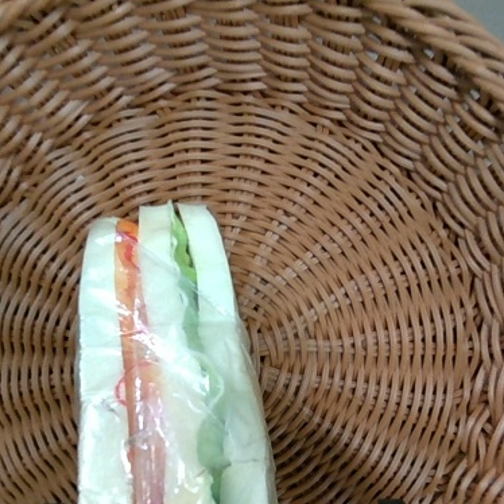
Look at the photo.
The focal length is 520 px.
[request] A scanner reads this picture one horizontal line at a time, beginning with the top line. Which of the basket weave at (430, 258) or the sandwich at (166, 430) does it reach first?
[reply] the basket weave
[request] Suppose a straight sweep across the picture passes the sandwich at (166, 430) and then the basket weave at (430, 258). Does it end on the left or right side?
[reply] right
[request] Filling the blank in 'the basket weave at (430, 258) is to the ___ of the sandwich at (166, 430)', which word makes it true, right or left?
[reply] right
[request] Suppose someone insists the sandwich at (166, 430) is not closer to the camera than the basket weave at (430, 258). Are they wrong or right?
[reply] wrong
